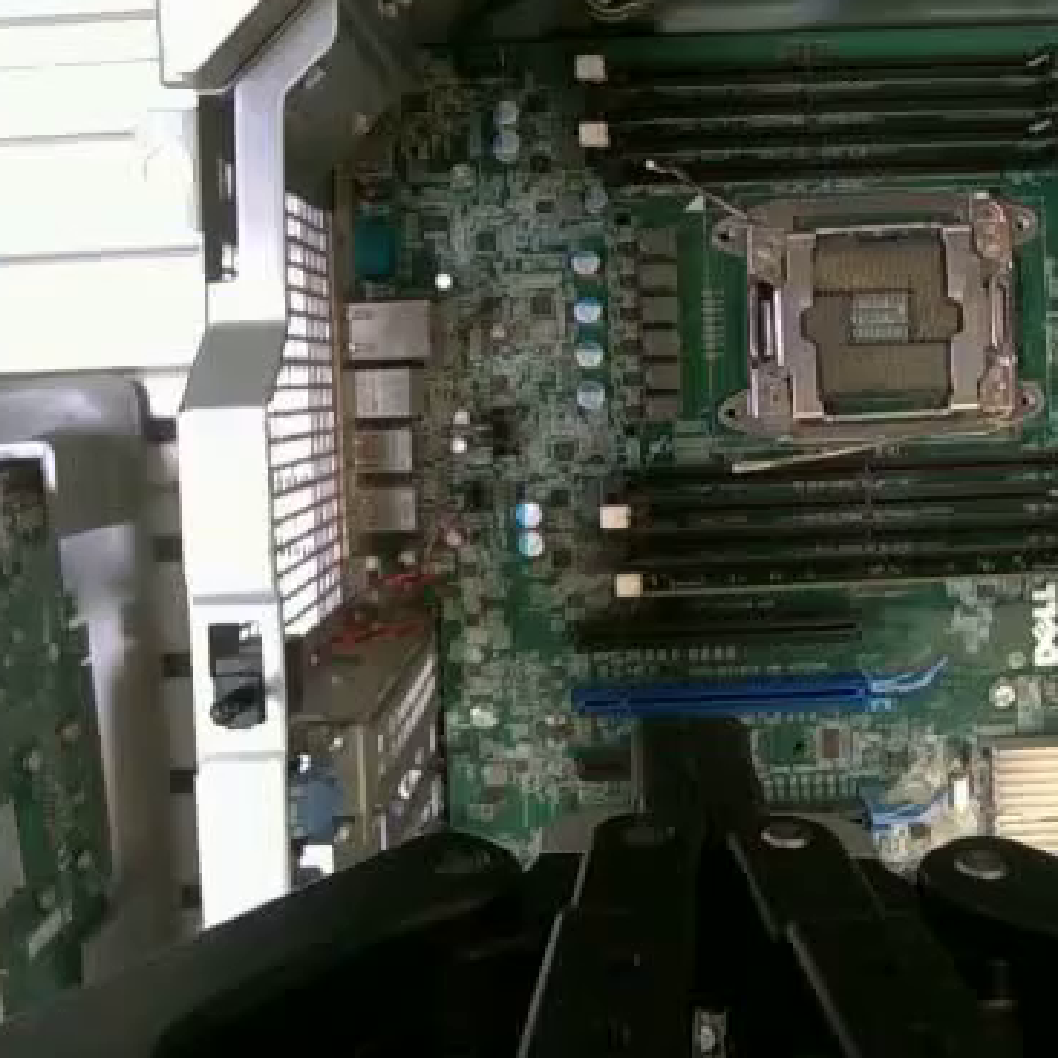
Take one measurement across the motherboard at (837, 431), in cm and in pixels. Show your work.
Actual size ≈ 24.5 cm
Endpoints: (835, 31), (840, 813)
Size in pixels = √((840 - 835)² + (813 - 31)²) = 782 px
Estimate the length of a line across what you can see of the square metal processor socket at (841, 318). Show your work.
Actual size ≈ 8.3 cm
Endpoints: (745, 322), (1013, 312)
Size in pixels = √((1013 - 745)² + (322 - 312)²) = 268 px
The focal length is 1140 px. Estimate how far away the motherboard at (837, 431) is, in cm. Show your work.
Distance = focal length · actual size / size in pixels = 1140 · 24.5 / 782 = 35.7 cm
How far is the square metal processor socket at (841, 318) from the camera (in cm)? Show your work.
Distance = focal length · actual size / size in pixels = 1140 · 8.3 / 268 = 35.3 cm
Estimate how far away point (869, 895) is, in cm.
10.0
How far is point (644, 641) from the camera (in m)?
0.352
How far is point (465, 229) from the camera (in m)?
0.355
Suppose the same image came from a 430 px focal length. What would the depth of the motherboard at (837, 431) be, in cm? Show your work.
Distance = focal length · actual size / size in pixels = 430 · 24.5 / 782 = 13.5 cm
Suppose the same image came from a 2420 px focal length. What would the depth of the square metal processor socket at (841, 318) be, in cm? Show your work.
Distance = focal length · actual size / size in pixels = 2420 · 8.3 / 268 = 74.9 cm
